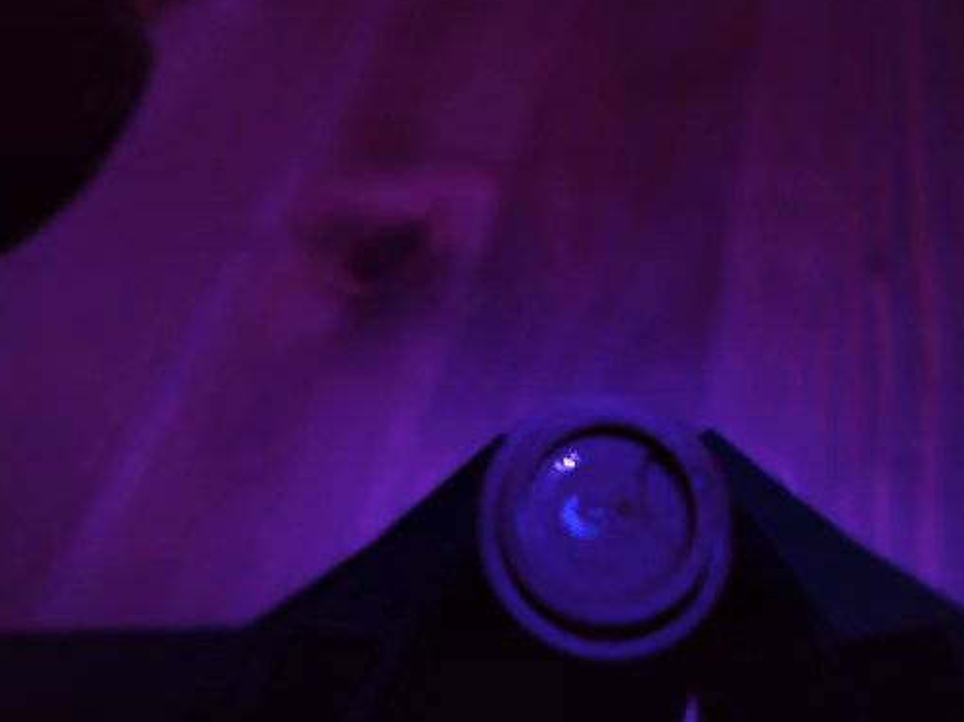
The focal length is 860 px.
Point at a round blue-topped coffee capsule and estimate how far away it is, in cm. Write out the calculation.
Location: (604, 519)
Edges: (605, 399), (605, 657)
Apparent size = 657 - 399 = 258 px
Real size: about 2.7 cm
Depth = focal length * real size / apparent size = 860 * 2.7 / 258 = 9.0 cm
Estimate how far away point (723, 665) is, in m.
0.109
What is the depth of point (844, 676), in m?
0.069
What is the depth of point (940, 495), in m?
0.140
